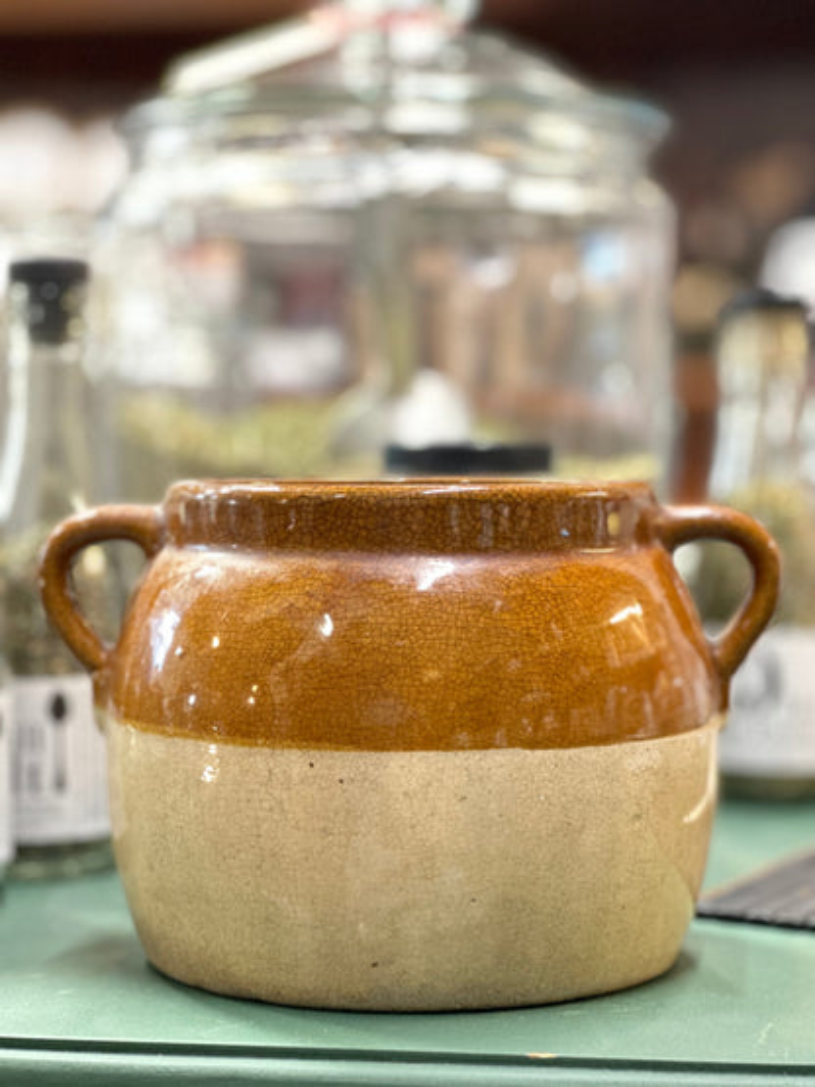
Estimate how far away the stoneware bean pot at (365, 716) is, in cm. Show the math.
Edge pixels: (41, 596), (778, 596)
True span ≈ 20.0 cm
Span in the image = 778 − 41 = 737 px
Focal length ≈ 1680 px
Depth = focal length × true span / span in the image = 1680 × 20.0 / 737 = 45.6 cm
